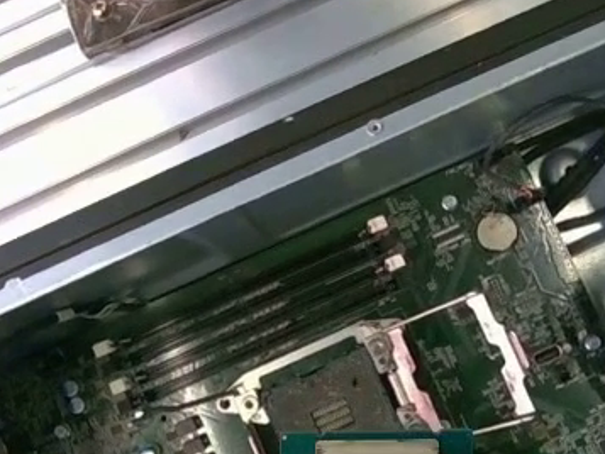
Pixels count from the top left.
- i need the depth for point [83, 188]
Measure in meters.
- 0.382 meters
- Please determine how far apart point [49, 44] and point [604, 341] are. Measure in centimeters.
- 34.3 centimeters
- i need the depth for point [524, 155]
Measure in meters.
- 0.358 meters
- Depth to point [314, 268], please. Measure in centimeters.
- 34.1 centimeters
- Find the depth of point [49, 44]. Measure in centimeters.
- 39.7 centimeters
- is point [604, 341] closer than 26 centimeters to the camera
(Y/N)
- N
